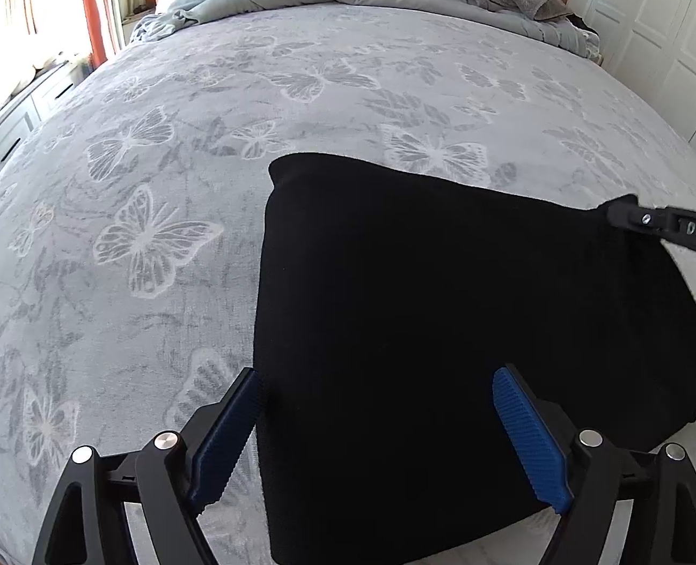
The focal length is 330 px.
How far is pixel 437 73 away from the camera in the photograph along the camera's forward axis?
1.410 feet

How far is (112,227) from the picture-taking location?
226 millimetres

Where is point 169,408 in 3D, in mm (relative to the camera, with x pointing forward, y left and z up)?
(158, 102, -69)

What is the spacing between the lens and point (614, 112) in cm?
49.8

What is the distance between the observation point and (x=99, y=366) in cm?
16.5

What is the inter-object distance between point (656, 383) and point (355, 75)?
0.48 metres

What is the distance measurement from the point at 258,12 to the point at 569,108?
84.0 centimetres

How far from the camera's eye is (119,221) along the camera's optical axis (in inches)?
9.04

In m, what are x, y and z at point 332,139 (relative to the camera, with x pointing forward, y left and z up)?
(0.296, 0.016, 0.135)

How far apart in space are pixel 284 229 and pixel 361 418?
10.3 cm

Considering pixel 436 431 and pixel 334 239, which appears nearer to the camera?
pixel 436 431

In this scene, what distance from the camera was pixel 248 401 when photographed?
10.6 cm

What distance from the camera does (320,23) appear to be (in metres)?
0.59

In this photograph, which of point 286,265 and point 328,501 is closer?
point 328,501

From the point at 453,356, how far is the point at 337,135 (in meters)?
0.24

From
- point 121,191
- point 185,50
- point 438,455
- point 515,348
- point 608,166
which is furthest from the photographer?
point 185,50

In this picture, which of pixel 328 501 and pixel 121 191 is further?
pixel 121 191

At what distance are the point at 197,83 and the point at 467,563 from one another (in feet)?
1.88

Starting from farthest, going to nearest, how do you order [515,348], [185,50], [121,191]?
[185,50] → [121,191] → [515,348]

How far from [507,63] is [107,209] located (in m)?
0.74

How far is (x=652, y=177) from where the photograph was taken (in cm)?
35.0

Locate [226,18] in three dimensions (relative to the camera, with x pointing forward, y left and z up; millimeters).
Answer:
(651, 354, 717)

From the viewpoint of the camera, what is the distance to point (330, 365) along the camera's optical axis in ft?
0.44
